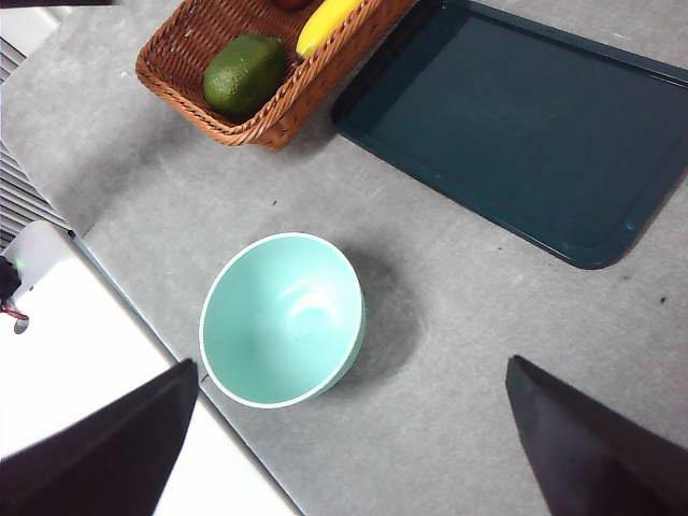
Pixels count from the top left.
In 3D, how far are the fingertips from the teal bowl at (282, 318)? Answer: 26.6 centimeters
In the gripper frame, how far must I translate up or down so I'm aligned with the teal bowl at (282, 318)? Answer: down by 11.2 centimeters
